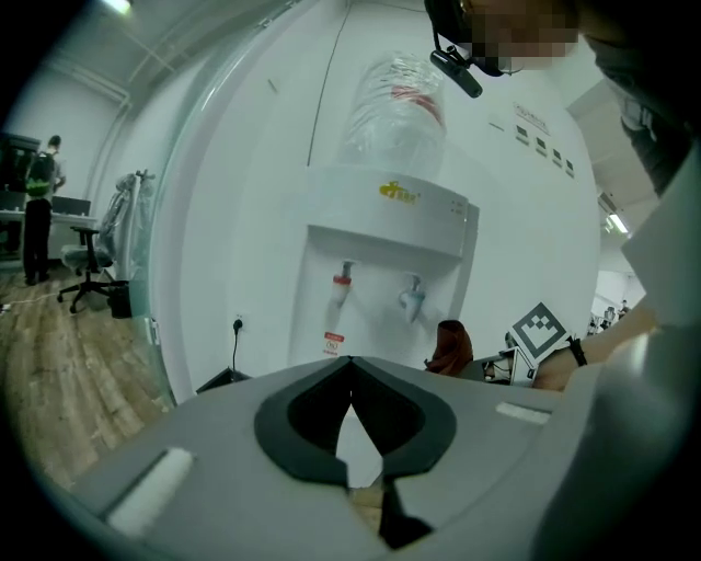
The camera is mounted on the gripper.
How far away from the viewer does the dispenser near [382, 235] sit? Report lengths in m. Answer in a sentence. Seen from the camera, the dispenser near [382, 235] lies at a depth of 0.230 meters.
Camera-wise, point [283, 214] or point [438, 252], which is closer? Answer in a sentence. In the comparison between point [283, 214] and point [438, 252], the closer to the camera is point [438, 252].
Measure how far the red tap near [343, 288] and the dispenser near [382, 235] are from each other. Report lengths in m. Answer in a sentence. From the red tap near [343, 288] to the dispenser near [382, 235] it is 0.107 meters.
